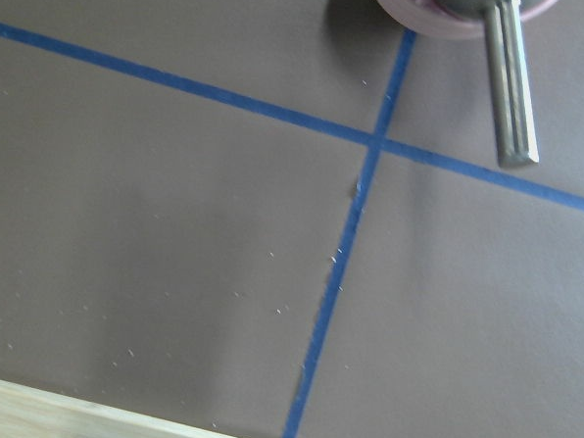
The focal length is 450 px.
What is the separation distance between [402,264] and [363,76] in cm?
14.7

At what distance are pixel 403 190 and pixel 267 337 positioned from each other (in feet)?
0.50

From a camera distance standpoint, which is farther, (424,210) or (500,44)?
(424,210)

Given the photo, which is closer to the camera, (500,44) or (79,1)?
(500,44)

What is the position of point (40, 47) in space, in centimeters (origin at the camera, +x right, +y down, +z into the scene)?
(-18.8, -12.9, 33.9)

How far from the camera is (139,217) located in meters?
0.34

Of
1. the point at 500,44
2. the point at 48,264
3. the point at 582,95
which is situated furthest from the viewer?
the point at 582,95

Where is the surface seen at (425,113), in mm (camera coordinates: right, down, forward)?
(104, -82, 351)

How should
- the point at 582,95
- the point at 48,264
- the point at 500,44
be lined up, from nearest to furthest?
the point at 500,44, the point at 48,264, the point at 582,95

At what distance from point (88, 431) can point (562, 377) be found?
35.4cm

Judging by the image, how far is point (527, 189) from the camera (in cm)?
35.4

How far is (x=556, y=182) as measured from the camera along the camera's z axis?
0.35 metres

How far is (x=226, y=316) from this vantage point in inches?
13.31

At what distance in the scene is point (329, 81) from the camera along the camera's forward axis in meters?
0.35

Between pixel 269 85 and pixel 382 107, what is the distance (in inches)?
3.47

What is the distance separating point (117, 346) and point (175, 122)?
171mm

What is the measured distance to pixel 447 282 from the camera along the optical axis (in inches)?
13.68

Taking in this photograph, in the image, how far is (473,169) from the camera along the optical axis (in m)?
0.35

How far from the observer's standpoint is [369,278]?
344mm

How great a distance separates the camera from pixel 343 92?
13.72 inches

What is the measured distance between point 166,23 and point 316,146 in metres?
0.15

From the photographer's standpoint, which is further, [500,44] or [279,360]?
[279,360]

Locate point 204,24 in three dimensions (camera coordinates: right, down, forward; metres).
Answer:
(-0.067, -0.148, 0.345)
